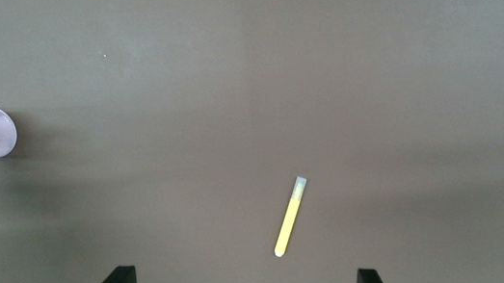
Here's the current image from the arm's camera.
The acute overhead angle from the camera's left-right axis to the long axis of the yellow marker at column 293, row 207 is 74 degrees.
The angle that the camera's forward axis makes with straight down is 10 degrees.
